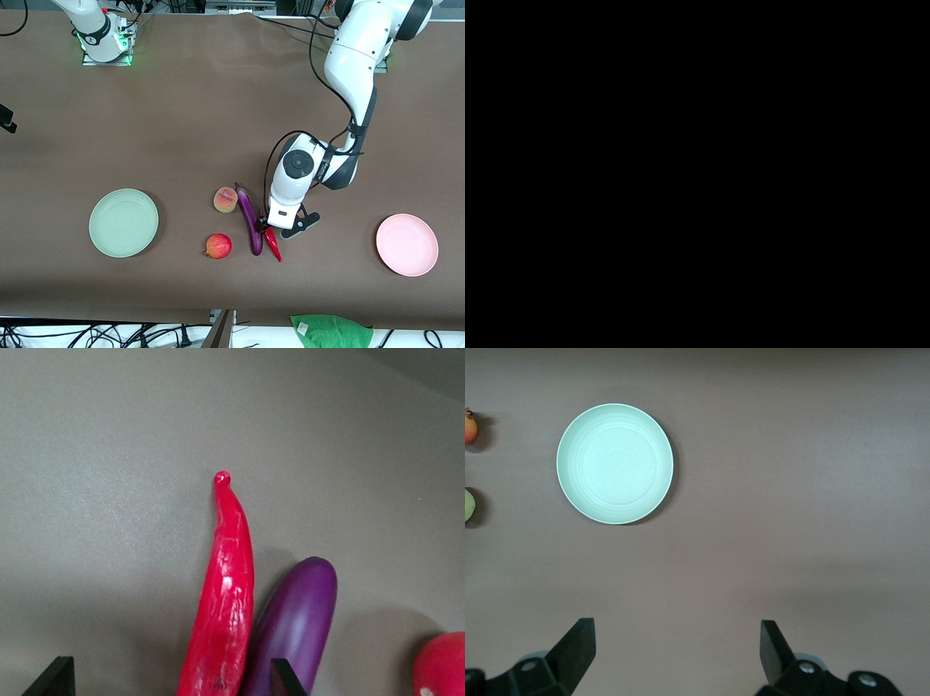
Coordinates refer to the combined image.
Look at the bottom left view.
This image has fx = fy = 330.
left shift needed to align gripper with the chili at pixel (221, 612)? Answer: nope
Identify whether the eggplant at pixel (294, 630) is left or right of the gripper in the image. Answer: right
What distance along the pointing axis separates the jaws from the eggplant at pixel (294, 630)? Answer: about 12 mm
